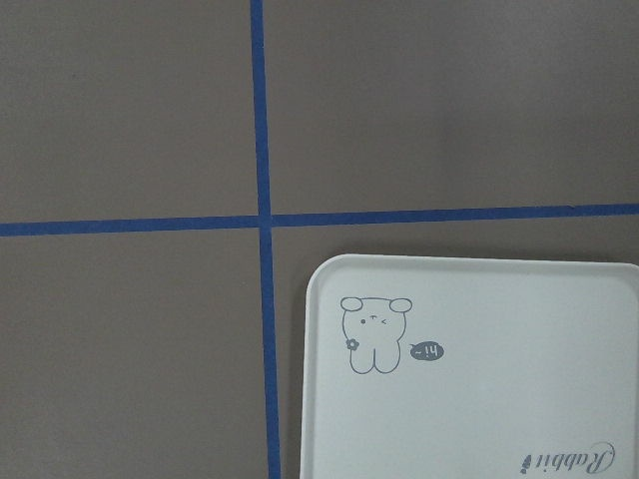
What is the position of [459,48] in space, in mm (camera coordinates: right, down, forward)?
(119, -165, 394)

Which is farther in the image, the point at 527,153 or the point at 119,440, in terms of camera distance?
the point at 527,153

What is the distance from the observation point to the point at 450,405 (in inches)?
15.20

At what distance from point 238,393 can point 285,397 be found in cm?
3.8

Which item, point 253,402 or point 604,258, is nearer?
point 253,402

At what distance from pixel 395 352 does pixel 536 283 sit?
0.134 metres

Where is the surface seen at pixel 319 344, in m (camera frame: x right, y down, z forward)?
(-0.001, 0.083, 0.374)

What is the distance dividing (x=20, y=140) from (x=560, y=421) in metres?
0.495

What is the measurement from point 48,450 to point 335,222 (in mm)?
286

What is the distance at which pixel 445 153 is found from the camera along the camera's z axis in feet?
1.284

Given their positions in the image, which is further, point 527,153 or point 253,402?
point 527,153

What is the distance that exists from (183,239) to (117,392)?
129 mm

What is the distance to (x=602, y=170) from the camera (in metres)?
0.406

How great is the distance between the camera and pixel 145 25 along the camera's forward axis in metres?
0.367

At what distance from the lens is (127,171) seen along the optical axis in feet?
1.196

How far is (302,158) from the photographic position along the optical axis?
0.379 metres

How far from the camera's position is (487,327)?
39.0cm

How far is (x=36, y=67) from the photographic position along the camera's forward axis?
1.175 feet

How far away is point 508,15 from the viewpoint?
1.307ft

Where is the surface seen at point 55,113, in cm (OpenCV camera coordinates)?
(-20.5, -10.0, 35.9)

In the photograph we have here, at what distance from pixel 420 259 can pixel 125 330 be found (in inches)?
9.48
